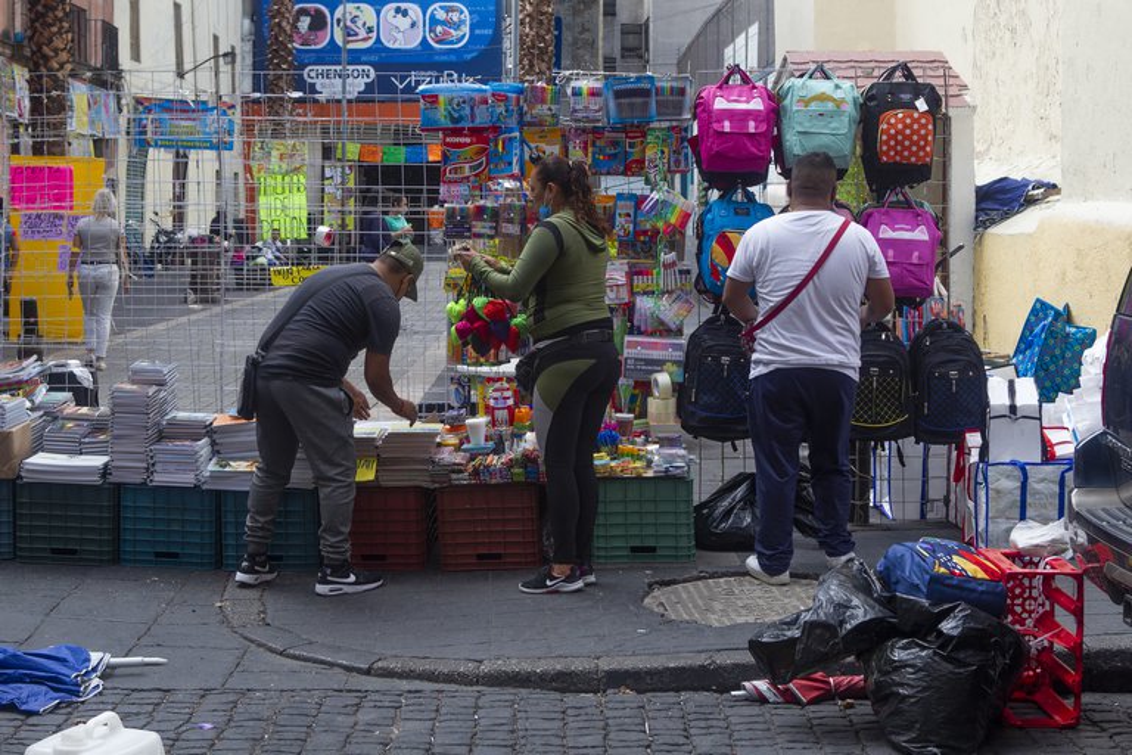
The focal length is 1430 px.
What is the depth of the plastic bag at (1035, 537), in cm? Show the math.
Edges: (1008, 538), (1069, 537)
Actual size ≈ 22.8 cm
Size in pixels = √((1069 - 1008)² + (538 - 537)²) = 61 px
Distance = focal length · actual size / size in pixels = 1430 · 22.8 / 61 = 534.5 cm
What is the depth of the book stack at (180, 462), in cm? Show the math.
Edges: (150, 461), (210, 461)
Actual size ≈ 29.9 cm
Size in pixels = 210 - 150 = 60 px
Distance = focal length · actual size / size in pixels = 1430 · 29.9 / 60 = 712.6 cm
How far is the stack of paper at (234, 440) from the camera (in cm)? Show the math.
Edges: (211, 437), (256, 437)
Actual size ≈ 22.8 cm
Size in pixels = 256 - 211 = 45 px
Distance = focal length · actual size / size in pixels = 1430 · 22.8 / 45 = 724.5 cm
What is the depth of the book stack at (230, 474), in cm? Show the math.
Edges: (206, 473), (253, 477)
Actual size ≈ 23.5 cm
Size in pixels = √((253 - 206)² + (477 - 473)²) = 47 px
Distance = focal length · actual size / size in pixels = 1430 · 23.5 / 47 = 715.0 cm
